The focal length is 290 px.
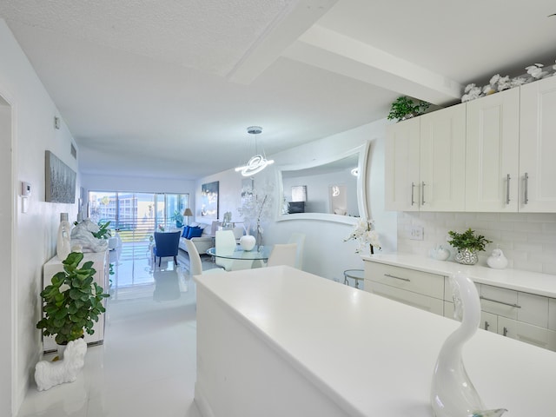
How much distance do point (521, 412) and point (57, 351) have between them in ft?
10.7

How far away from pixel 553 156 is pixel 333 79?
162cm

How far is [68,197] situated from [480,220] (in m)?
4.65

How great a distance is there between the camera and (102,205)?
33.9ft

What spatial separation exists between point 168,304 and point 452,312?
3.43 metres

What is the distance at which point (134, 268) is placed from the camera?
21.1ft

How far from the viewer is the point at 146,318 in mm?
3482

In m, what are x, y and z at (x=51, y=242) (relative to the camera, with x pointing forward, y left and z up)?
(3.11, 2.45, -0.37)

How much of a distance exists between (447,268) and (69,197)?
444cm

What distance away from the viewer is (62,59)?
2111mm

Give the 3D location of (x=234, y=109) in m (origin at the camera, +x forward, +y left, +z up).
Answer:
(3.18, 0.48, 1.09)

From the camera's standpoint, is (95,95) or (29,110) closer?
(29,110)

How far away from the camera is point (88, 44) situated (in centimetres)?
191

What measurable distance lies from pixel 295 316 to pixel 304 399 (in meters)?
0.36

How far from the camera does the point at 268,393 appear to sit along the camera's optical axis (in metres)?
1.12

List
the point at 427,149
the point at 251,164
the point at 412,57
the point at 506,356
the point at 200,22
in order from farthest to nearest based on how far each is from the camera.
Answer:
the point at 251,164 → the point at 427,149 → the point at 412,57 → the point at 200,22 → the point at 506,356

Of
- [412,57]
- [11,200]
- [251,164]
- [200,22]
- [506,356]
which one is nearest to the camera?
[506,356]

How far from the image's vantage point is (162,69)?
2.26 meters

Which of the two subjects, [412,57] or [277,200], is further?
[277,200]

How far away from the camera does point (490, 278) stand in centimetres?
199

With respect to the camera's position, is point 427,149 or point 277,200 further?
point 277,200

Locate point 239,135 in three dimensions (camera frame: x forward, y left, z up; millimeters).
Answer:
(4277, 575, 1079)

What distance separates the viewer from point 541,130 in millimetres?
1915
